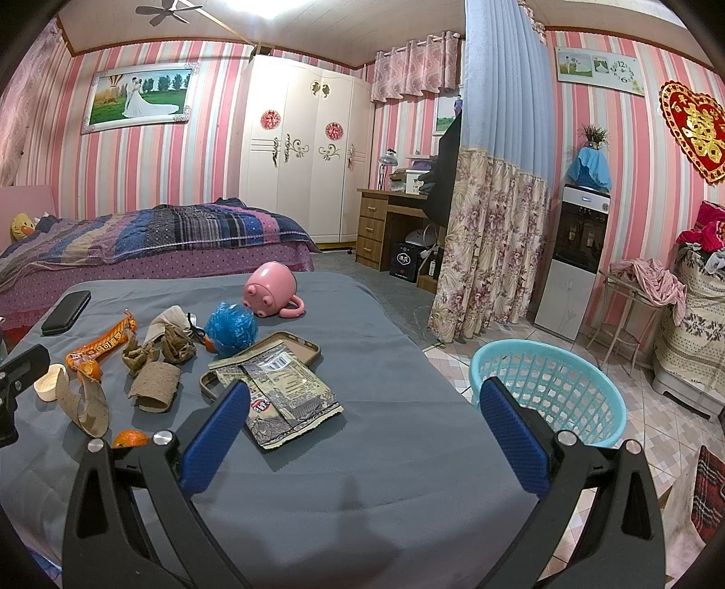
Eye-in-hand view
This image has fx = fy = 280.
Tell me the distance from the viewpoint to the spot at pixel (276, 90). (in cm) 212.9 cm
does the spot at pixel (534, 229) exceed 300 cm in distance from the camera no
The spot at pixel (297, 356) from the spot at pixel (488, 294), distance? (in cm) 126.2 cm
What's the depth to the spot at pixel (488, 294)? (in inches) 53.5 in
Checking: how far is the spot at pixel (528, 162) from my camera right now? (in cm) 121.3 cm
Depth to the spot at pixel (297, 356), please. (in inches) 13.2 in
